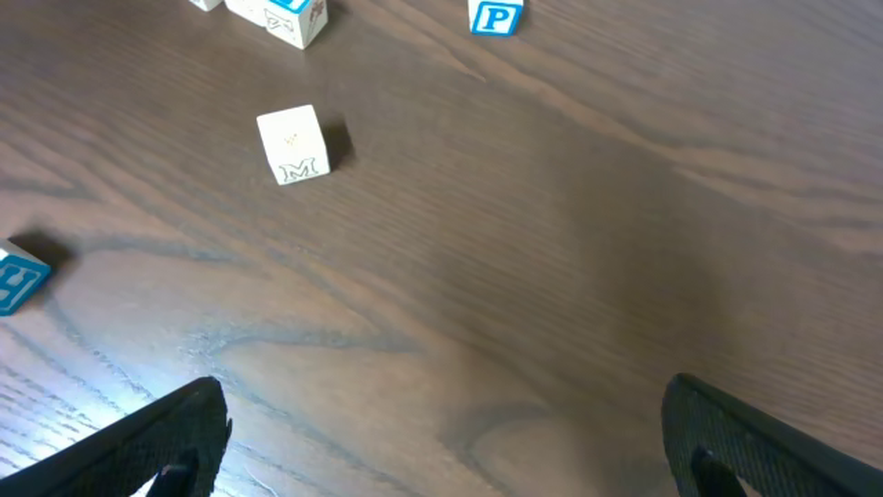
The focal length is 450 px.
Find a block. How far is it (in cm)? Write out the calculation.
Position in the image: (290, 129)
Edge pixels: (284, 111), (303, 178)
Apparent size = √((303 - 284)² + (178 - 111)²) = 70 px
Actual size ≈ 3.8 cm
Distance from the camera = focal length · actual size / apparent size = 450 · 3.8 / 70 = 24.4 cm
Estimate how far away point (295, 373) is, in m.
0.232
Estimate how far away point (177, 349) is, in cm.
22.7
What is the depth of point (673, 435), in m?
0.089
